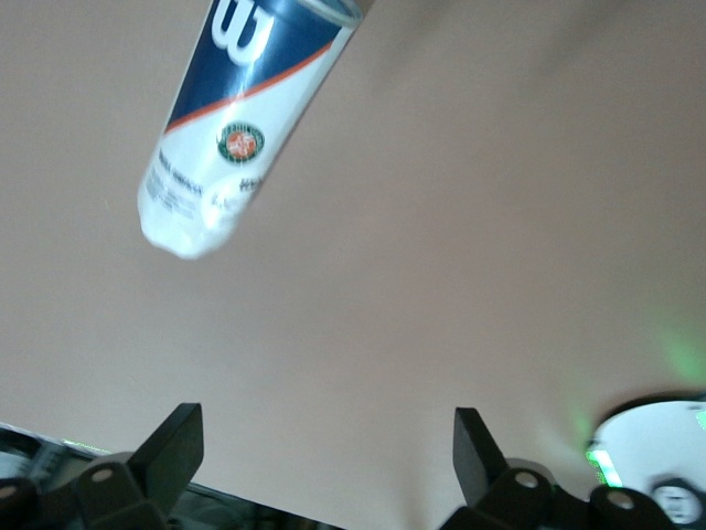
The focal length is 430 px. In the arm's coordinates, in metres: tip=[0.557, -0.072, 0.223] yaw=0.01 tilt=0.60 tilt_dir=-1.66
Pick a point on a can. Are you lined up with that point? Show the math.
Can: pixel (238, 123)
Where the gripper would land, going straight down: (360, 164)
Offset right in the image ≈ -0.067 m
Offset up in the image ≈ 0.062 m
Image right, in the arm's axes = (cos(yaw), sin(yaw)) = (cos(0.01), sin(0.01)) = (1.000, 0.010)
Image up, in the arm's axes = (-sin(yaw), cos(yaw)) = (-0.010, 1.000)
Move = offset right × image right + offset up × image up = -0.067 × (1.000, 0.010) + 0.062 × (-0.010, 1.000) = (-0.068, 0.061) m
New position = tip + move = (0.557, -0.072) + (-0.068, 0.061) = (0.489, -0.011) m
Length of the move = √((-0.068)² + 0.061²) = 0.091 m
Lined up (within 0.02 m)? 0.091 ≥ 0.02, so no
